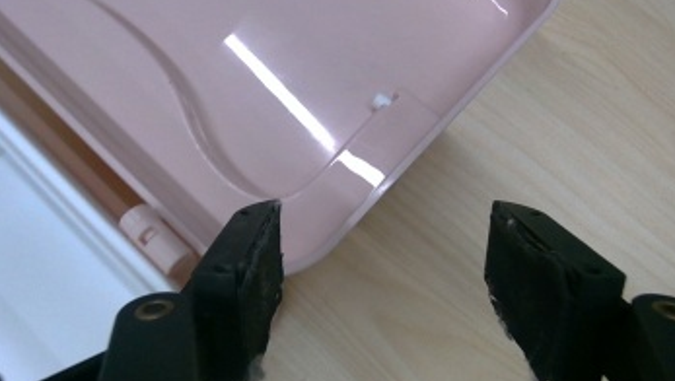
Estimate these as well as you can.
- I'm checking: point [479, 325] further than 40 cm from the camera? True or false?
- false
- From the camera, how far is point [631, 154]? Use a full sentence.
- The z-distance from the camera to point [631, 154] is 22.9 cm.
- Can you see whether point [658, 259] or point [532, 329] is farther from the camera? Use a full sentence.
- Comparing how far point [658, 259] and point [532, 329] are from the camera, the farther is point [658, 259].
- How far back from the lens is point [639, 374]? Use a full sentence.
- In camera coordinates, point [639, 374] has a depth of 5.9 cm.
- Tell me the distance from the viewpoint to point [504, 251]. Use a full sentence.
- Point [504, 251] is at a depth of 9.0 cm.
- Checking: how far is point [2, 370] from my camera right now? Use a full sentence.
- Seen from the camera, point [2, 370] lies at a depth of 23.5 cm.
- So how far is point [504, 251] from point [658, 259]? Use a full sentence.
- As the crow flies, point [504, 251] to point [658, 259] is 18.8 cm.
